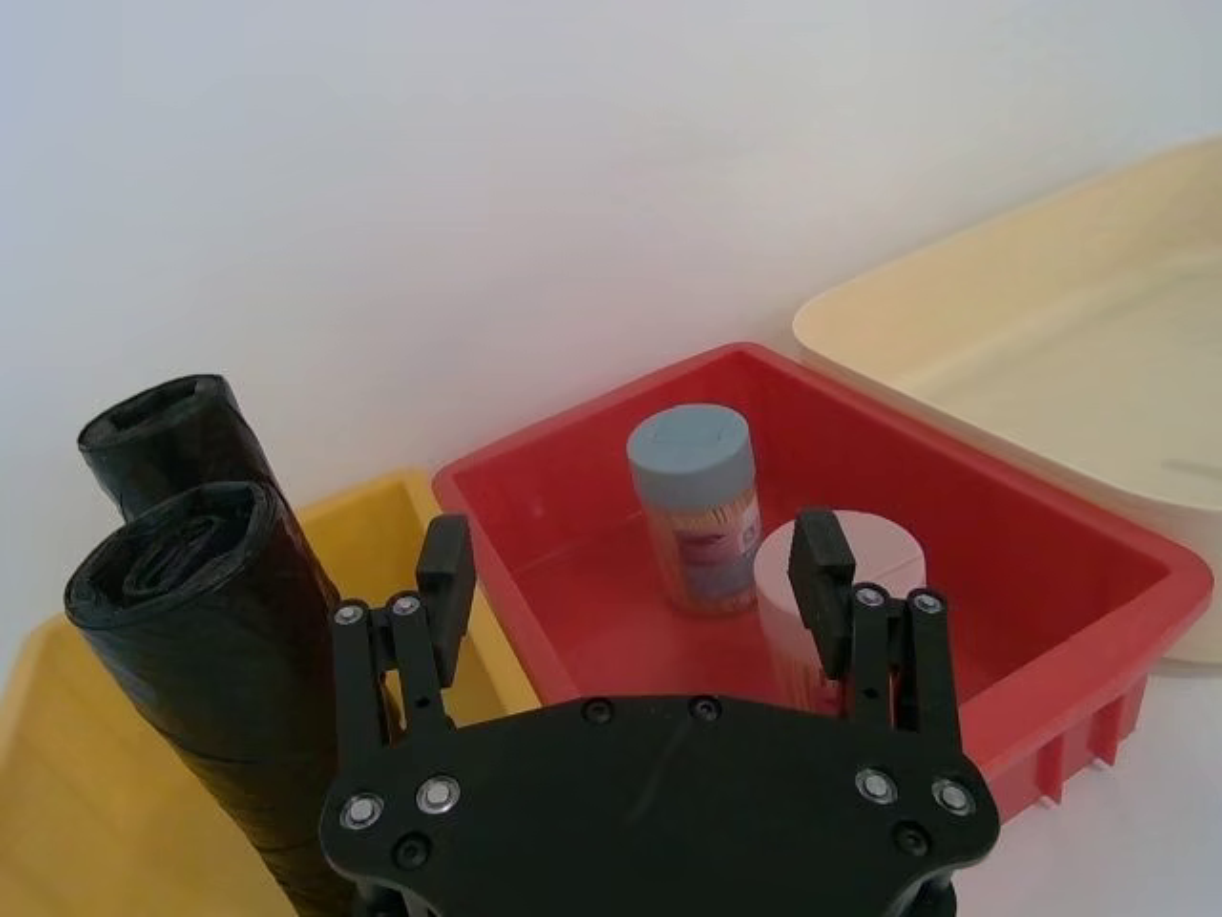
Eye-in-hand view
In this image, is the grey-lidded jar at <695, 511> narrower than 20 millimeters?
no
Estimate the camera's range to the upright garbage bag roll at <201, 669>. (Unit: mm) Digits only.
151
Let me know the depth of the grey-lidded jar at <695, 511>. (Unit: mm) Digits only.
296
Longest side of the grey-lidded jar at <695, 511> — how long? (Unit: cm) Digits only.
9.0
